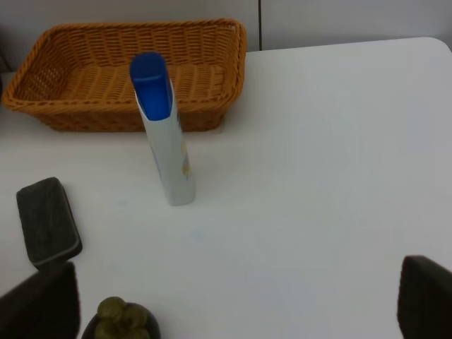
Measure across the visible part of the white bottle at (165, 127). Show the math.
Actual span ≈ 3.2 cm
Edges: (146, 133), (180, 124)
Apparent span = √((180 − 146)² + (133 − 124)²) = 35 px
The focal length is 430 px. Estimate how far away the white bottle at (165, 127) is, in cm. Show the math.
Depth = focal length × actual span ÷ apparent span = 430 × 3.2 ÷ 35 = 39.3 cm
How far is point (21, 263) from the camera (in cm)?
43.3
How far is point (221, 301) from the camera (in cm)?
39.2
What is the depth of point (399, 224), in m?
0.434
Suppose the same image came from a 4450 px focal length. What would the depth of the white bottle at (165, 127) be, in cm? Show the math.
Depth = focal length × actual span ÷ apparent span = 4450 × 3.2 ÷ 35 = 406.9 cm
